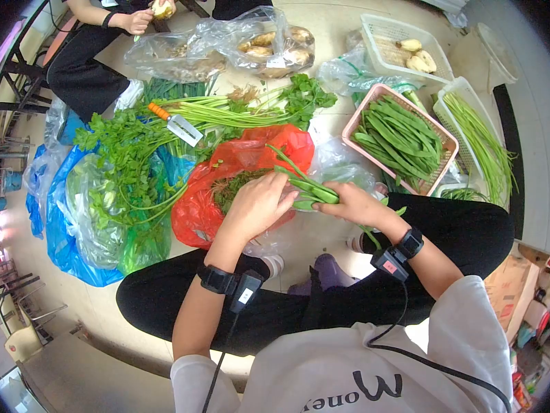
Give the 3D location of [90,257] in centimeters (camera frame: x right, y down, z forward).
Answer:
(-61.2, 15.9, 48.9)

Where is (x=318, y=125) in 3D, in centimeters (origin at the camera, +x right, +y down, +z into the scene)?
(14.0, -26.5, 64.8)

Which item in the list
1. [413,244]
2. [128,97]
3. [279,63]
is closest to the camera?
[413,244]

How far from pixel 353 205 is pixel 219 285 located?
0.238 m

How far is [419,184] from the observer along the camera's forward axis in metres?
0.556

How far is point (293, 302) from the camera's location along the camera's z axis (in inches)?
15.43

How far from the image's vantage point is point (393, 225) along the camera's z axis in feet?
0.957

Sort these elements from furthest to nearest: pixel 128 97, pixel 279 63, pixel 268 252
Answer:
pixel 128 97, pixel 279 63, pixel 268 252

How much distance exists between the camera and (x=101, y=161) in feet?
1.451

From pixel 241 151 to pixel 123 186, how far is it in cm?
38.2

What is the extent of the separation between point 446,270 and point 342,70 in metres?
0.646

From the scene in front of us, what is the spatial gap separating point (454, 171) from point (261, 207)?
2.361 feet

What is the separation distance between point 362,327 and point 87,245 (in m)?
0.777

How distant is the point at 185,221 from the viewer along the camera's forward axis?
0.612 m

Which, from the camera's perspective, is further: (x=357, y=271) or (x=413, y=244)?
(x=357, y=271)

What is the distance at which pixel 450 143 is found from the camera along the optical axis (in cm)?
46.3

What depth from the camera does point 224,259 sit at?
29.6 centimetres

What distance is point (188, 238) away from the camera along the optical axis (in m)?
0.538

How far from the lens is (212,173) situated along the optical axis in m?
0.595

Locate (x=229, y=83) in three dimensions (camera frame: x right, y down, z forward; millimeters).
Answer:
(-164, -457, 675)

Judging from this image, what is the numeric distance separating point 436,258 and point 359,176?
29.2 centimetres

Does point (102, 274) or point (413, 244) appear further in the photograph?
point (102, 274)
